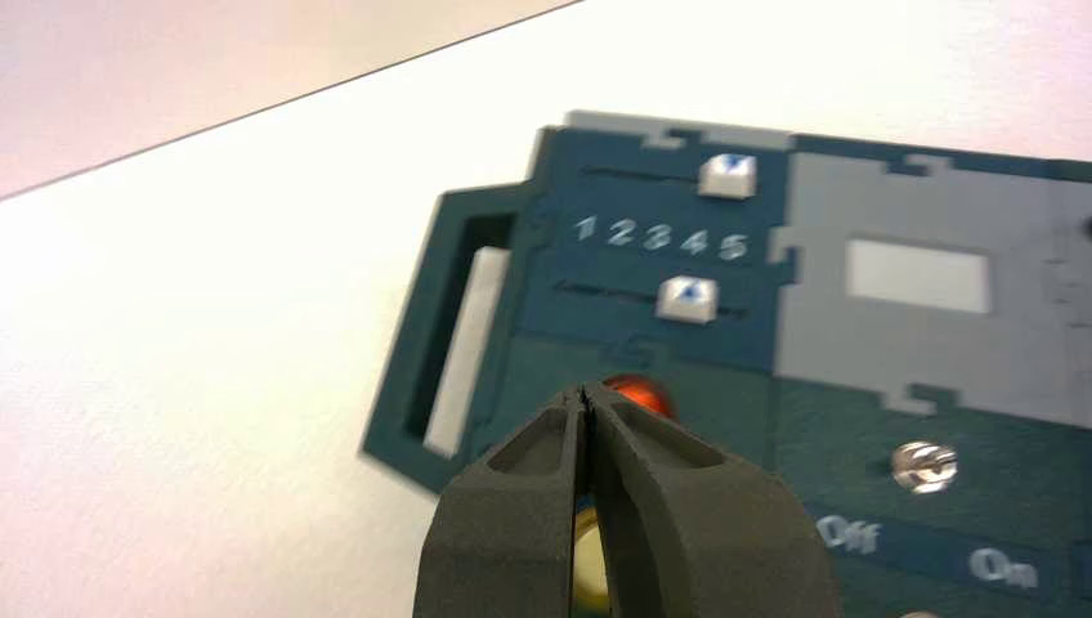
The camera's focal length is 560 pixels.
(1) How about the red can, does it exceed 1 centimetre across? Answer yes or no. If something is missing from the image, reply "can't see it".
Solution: can't see it
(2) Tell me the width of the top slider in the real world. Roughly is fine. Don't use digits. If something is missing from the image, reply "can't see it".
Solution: Two centimetres
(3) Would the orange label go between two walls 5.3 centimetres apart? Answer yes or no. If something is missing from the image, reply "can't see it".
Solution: can't see it
